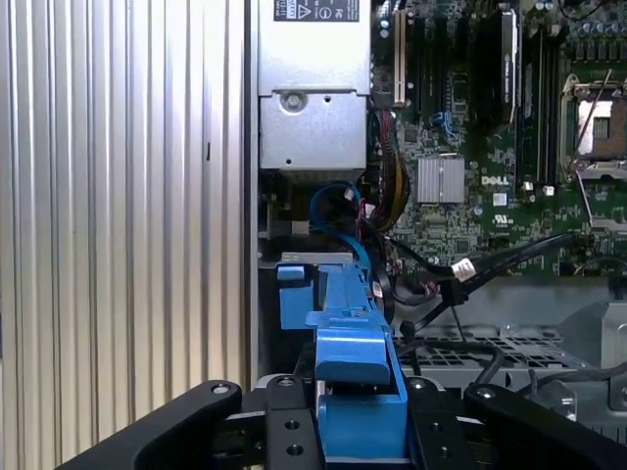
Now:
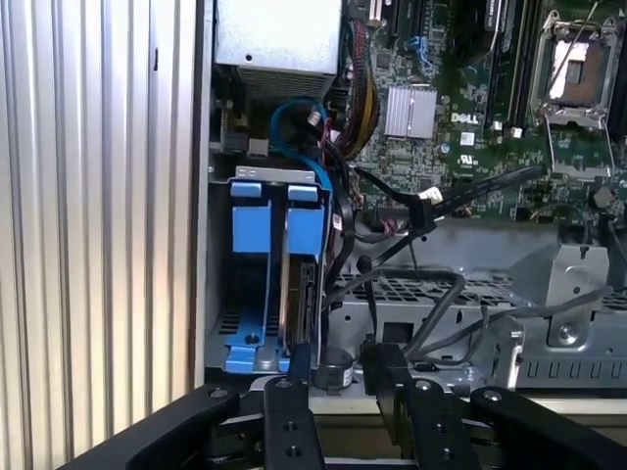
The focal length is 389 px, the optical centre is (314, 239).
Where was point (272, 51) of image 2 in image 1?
[309, 154]
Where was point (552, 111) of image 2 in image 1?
[583, 166]
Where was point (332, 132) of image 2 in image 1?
[367, 207]
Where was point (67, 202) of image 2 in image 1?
[133, 280]
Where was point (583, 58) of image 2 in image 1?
[608, 114]
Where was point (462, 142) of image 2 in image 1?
[495, 203]
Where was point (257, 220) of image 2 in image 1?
[301, 299]
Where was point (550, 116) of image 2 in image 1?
[581, 171]
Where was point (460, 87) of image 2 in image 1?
[488, 152]
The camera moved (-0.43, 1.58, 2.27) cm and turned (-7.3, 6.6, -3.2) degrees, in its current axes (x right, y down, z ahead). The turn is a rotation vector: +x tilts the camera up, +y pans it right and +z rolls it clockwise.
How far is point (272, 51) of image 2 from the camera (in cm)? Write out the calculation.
Same point in image 1: (309, 154)
Lens distortion: small
Corrected for the turn = (309, 154) rotated by (7.3, -6.6, 3.2) degrees = (269, 98)
Shift in y = 98 - 51 = 47 px
Pixels from centre = 98 - 239 = -141 px
Depth = (focal length * move down - pixels from centre * move ahead) / shift = (389 * 1.58 - (-141) * 2.27) / 47 = (614.62 - (-320.07)) / 47 = 934.69 / 47 = 19.9 cm
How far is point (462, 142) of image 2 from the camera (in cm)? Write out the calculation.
Same point in image 1: (495, 203)
Lens distortion: small
Corrected for the turn = (495, 203) rotated by (7.3, -6.6, 3.2) degrees = (449, 164)
Shift in y = 164 - 142 = 22 px
Pixels from centre = 164 - 239 = -75 px
Depth = (focal length * move down - pixels from centre * move ahead) / shift = (389 * 1.58 - (-75) * 2.27) / 22 = (614.62 - (-170.25)) / 22 = 784.87 / 22 = 35.7 cm
